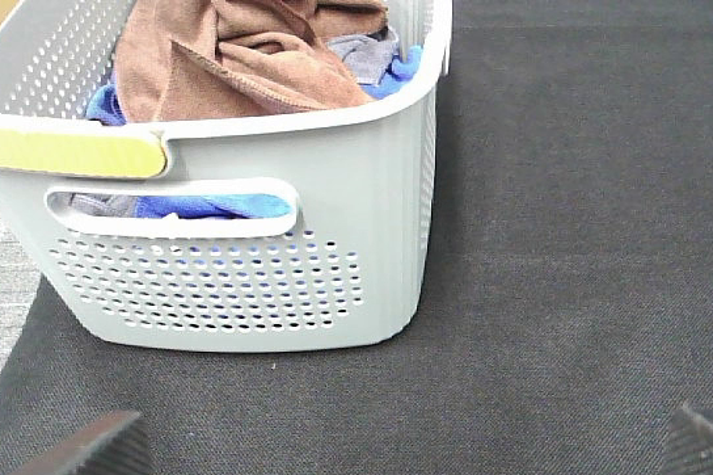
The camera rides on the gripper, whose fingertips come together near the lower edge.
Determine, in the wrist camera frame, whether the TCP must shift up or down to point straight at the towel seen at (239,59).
Up.

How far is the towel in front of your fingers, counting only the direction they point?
~41 centimetres.

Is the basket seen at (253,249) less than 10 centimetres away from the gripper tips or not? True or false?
False.

